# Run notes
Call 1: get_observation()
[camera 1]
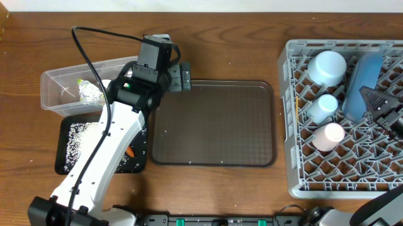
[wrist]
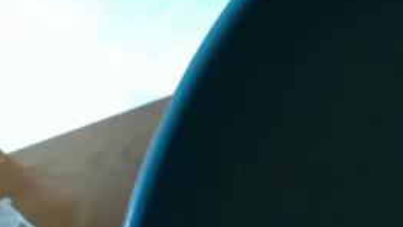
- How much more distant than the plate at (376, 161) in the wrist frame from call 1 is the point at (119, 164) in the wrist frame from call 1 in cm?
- 60.4cm.
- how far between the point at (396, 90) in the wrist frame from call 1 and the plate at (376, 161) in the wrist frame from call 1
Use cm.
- 1.9cm.
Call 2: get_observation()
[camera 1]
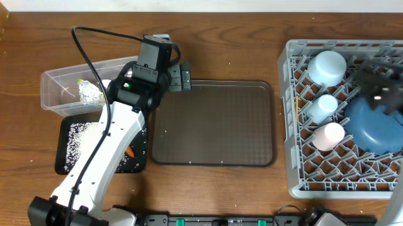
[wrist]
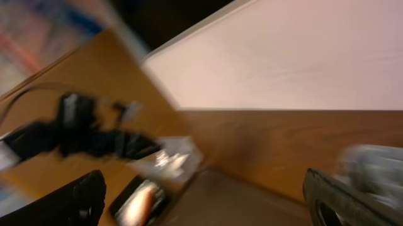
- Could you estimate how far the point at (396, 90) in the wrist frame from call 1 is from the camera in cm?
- 14.2cm.
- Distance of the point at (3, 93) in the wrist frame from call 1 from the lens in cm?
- 99.1cm.
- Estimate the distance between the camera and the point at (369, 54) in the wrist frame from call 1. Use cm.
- 13.5cm.
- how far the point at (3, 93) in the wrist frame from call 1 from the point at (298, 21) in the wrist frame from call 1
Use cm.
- 97.5cm.
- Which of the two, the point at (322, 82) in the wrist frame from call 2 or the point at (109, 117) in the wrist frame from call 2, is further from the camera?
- The point at (109, 117) in the wrist frame from call 2.
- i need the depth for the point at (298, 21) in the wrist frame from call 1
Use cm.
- 11.7cm.
